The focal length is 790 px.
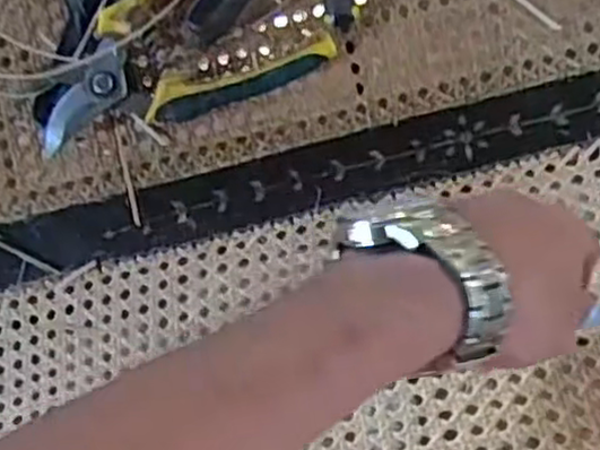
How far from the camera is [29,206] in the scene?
0.522m

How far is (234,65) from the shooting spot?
1.655 ft

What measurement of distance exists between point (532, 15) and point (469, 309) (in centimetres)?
27.2

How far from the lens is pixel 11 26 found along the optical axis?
0.546 m

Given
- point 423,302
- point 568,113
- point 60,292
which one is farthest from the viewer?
point 60,292

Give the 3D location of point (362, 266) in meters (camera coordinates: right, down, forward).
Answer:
(0.022, 0.014, 0.271)

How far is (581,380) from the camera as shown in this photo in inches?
14.89

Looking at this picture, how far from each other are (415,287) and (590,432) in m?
0.165

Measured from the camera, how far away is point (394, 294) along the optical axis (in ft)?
0.844

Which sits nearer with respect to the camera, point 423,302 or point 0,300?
point 423,302

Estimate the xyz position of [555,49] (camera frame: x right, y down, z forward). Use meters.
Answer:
(0.151, -0.103, 0.464)

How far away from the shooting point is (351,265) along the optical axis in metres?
0.273

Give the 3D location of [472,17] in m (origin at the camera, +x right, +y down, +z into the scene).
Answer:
(0.104, -0.123, 0.477)

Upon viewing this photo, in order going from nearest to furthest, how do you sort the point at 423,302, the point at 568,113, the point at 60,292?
the point at 423,302, the point at 568,113, the point at 60,292

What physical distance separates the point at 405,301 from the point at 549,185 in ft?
0.743

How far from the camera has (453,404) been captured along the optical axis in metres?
0.391

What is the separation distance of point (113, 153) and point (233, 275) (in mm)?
113

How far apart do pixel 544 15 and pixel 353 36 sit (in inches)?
4.49

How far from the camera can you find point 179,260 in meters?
0.497

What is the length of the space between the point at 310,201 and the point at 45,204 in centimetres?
16.9

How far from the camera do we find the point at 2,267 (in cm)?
52.3

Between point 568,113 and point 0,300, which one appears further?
point 0,300
